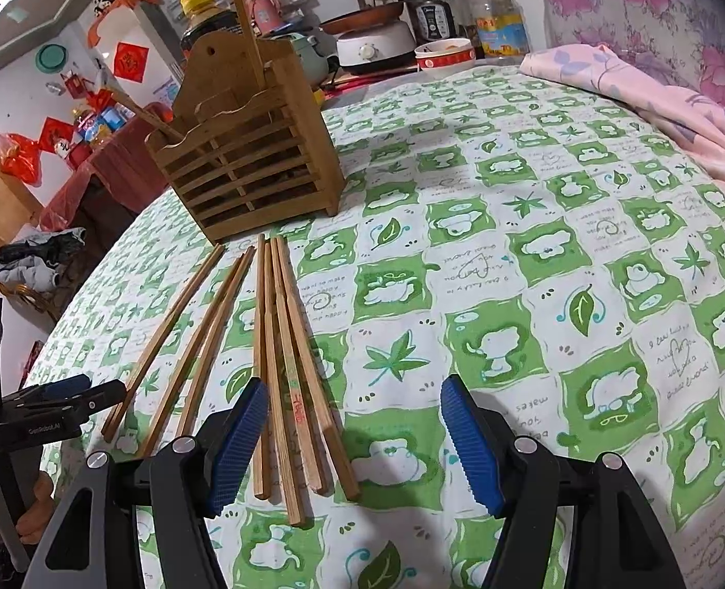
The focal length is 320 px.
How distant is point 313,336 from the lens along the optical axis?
17.7cm

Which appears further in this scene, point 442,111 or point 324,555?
point 442,111

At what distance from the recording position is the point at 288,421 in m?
0.146

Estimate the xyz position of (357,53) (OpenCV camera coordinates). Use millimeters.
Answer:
(-8, -637, 666)

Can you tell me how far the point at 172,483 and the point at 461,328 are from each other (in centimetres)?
13.2

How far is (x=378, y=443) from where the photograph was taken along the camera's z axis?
0.124m

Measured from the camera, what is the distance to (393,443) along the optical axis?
121 millimetres

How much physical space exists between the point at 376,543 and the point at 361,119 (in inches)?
19.39

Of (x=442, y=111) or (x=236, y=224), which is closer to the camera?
(x=236, y=224)

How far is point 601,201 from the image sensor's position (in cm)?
16.5

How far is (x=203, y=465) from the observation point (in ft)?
0.217

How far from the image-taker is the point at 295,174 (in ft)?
0.794

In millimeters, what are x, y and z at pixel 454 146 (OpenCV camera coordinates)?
(88, -140, 270)

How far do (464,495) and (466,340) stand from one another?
70 mm

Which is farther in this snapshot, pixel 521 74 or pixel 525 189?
pixel 521 74

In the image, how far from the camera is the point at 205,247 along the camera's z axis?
0.313 metres

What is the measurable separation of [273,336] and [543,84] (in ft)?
1.612

